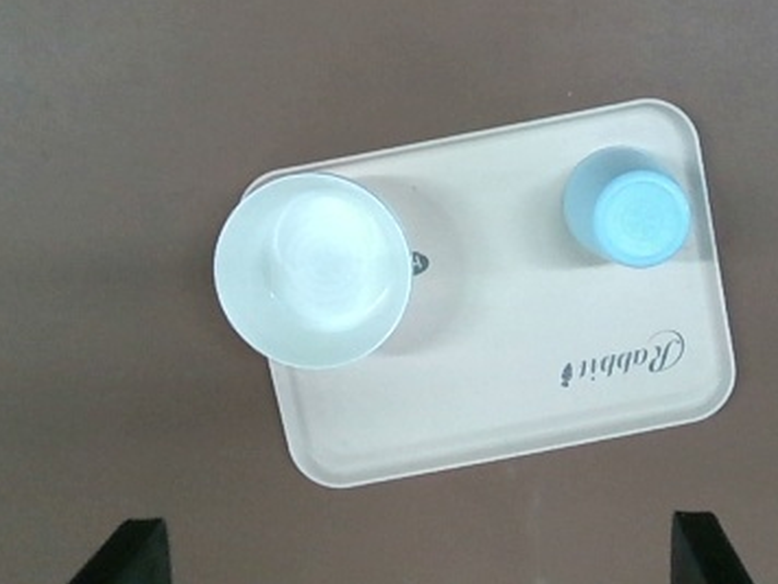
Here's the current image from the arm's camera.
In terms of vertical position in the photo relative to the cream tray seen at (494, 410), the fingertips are further down.
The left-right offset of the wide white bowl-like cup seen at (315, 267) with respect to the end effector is 0.096 m to the left.
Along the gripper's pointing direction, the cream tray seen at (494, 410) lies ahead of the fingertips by 0.406 m.
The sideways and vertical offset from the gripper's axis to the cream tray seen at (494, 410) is 0.021 m to the right and 0.110 m down.
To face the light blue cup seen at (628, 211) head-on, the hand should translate 0.094 m to the right and 0.034 m up.
